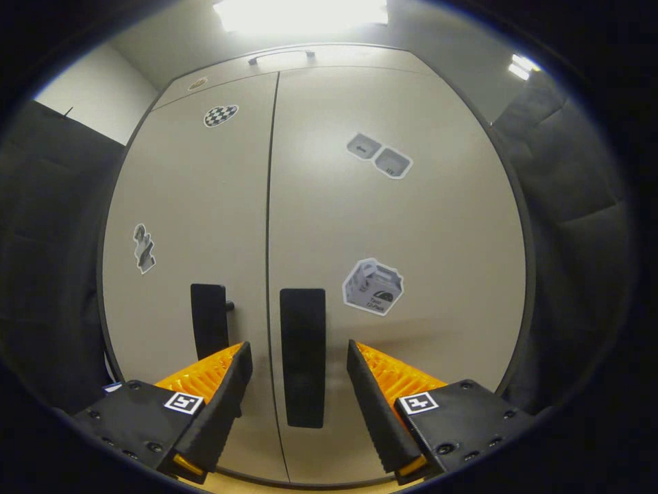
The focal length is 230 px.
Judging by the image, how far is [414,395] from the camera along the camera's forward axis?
0.213 ft

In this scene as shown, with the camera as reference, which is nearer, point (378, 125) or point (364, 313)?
point (364, 313)

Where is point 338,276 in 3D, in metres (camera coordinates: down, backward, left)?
(0.026, -0.169, -0.007)

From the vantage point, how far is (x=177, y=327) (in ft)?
0.554

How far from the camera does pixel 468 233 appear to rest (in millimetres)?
169

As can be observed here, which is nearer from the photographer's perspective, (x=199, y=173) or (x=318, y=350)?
(x=318, y=350)

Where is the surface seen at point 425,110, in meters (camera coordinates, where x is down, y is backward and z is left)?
(-0.183, -0.196, -0.122)

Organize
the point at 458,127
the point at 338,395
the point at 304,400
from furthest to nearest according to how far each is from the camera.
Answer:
the point at 458,127, the point at 338,395, the point at 304,400

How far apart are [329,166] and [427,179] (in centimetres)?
9.0

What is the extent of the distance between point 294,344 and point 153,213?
0.726 feet

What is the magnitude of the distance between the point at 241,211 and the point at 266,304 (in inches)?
3.77

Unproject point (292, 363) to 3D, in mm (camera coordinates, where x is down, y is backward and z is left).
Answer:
(86, -124, 22)

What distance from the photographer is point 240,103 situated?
0.701 feet

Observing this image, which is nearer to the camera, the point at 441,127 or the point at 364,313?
the point at 364,313

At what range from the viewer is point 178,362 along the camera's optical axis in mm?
163

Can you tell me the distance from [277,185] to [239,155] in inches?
2.53

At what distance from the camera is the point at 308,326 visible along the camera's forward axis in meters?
0.129

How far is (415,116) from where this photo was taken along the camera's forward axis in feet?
0.636

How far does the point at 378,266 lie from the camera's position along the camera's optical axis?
6.65 inches

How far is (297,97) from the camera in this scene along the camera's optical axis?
0.681ft

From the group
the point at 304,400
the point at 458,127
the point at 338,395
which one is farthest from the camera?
the point at 458,127

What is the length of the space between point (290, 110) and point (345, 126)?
0.070 m

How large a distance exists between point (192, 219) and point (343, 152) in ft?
0.534
